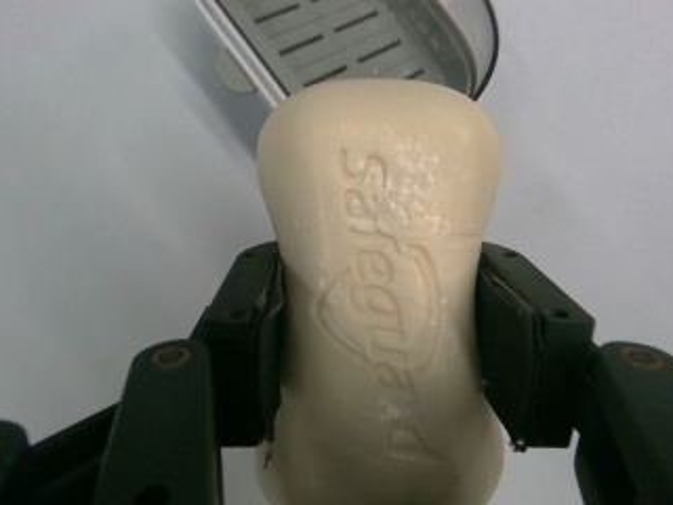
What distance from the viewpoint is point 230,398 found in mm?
73

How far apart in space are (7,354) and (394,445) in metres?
0.188

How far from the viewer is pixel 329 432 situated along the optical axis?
0.081 m

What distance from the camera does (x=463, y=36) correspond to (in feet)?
0.695

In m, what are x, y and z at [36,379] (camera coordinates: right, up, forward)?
(-0.127, -0.054, 0.192)

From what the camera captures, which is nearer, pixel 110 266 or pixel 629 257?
pixel 110 266

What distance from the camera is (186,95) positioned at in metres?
0.212

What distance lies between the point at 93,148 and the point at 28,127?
3.0 centimetres

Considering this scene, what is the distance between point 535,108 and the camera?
0.748 ft

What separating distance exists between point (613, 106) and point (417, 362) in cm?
22.1

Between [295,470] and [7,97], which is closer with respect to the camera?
[295,470]

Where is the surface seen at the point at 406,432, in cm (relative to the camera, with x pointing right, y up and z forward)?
(1.2, -3.1, 7.9)

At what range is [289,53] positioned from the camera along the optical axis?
166mm

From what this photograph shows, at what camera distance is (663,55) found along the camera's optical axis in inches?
9.42

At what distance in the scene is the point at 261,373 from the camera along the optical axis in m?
0.073

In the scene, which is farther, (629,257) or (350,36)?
(629,257)

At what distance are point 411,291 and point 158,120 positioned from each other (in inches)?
6.89

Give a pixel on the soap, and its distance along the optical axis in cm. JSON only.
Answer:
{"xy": [377, 293], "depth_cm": 7.9}
